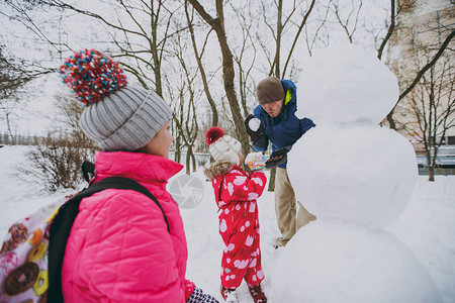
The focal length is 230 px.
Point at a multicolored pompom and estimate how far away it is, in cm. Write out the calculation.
Position in the image: (92, 76)
Edge pixels: (59, 70), (126, 82)
Span in the image = √((126 - 59)² + (82 - 70)²) = 68 px
Real span ≈ 18.4 cm
Distance from the camera = focal length · real span / span in the image = 230 · 18.4 / 68 = 62.2 cm
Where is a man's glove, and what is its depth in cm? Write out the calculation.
Position in the image: (256, 132)
Edge pixels: (247, 116), (262, 146)
Span in the image = √((262 - 247)² + (146 - 116)²) = 34 px
Real span ≈ 22.4 cm
Distance from the camera = focal length · real span / span in the image = 230 · 22.4 / 34 = 151.5 cm
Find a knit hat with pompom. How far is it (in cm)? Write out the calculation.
Position in the image: (112, 103)
Edge pixels: (68, 59), (150, 139)
Span in the image = √((150 - 68)² + (139 - 59)²) = 115 px
Real span ≈ 31.7 cm
Distance from the camera = focal length · real span / span in the image = 230 · 31.7 / 115 = 63.4 cm
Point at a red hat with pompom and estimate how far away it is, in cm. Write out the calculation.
Position in the image: (222, 145)
Edge pixels: (207, 130), (239, 161)
Span in the image = √((239 - 207)² + (161 - 130)²) = 45 px
Real span ≈ 23.3 cm
Distance from the camera = focal length · real span / span in the image = 230 · 23.3 / 45 = 119.1 cm
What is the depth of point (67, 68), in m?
0.622
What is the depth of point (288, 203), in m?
1.590
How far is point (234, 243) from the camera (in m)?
1.124
